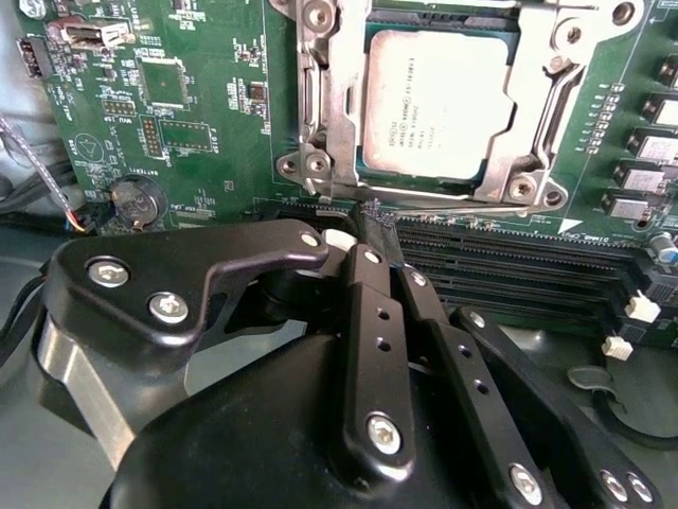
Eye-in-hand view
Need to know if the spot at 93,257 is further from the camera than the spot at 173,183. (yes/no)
No.
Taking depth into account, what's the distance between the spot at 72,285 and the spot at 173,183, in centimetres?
11.2
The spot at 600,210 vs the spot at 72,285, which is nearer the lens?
spot at 72,285
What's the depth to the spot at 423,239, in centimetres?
16.1
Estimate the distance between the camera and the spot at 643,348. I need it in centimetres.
17.5
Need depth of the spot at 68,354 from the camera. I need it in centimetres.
7.1
